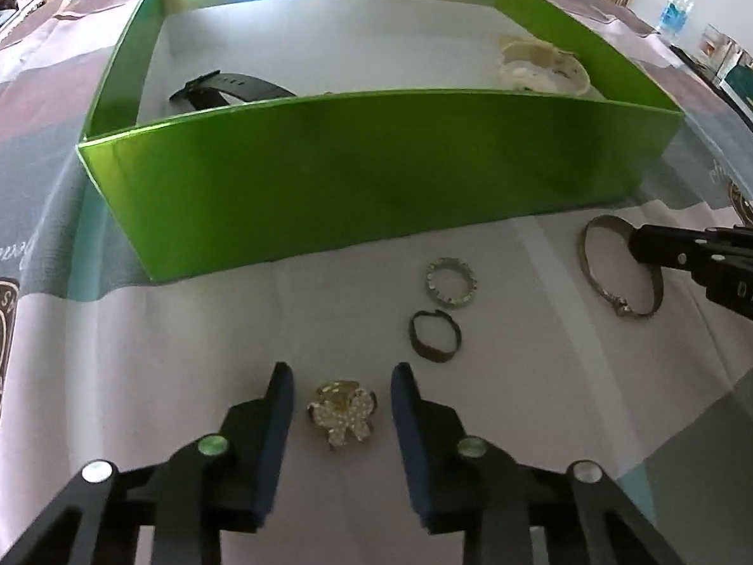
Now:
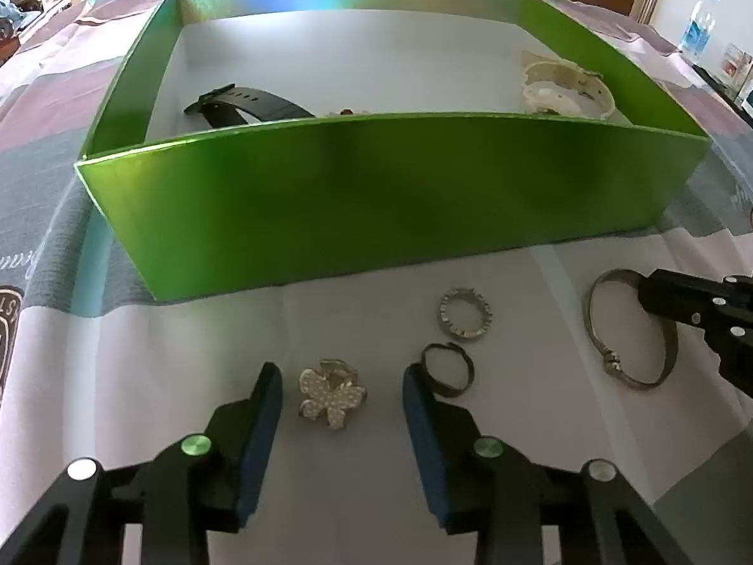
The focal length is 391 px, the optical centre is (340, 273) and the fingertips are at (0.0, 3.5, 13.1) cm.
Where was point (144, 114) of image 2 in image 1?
[133, 102]
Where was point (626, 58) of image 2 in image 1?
[602, 38]
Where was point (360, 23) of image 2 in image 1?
[340, 9]
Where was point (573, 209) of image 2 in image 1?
[552, 182]
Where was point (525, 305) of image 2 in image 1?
[509, 272]
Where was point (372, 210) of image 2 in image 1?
[358, 184]
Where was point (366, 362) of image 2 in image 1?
[358, 335]
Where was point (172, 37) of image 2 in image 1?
[157, 27]
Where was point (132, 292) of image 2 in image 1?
[129, 275]
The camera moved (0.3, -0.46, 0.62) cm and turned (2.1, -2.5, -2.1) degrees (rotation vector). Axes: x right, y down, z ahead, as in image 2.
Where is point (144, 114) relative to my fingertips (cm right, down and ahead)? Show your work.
Match in image 1: (133, 102)
Lens distortion: too large to triangulate
Estimated depth ≈ 14.2 cm
Right of the camera ≈ -8.4 cm
Down from the camera ≈ -6.8 cm
From the fingertips = (right, down, depth) − fingertips = (-8.4, -6.8, 14.2) − (0.0, 3.5, 13.1) = (-8.4, -10.3, 1.1) cm
Would closing now pinch that exact spot? no
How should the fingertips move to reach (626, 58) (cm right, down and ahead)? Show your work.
Match in image 1: (602, 38)
Lens distortion: too large to triangulate
Estimated depth ≈ 16.8 cm
Right of the camera ≈ 18.1 cm
Down from the camera ≈ -13.6 cm
From the fingertips = (right, down, depth) − fingertips = (18.1, -13.6, 16.8) − (0.0, 3.5, 13.1) = (18.1, -17.1, 3.7) cm
Would closing now pinch that exact spot? no
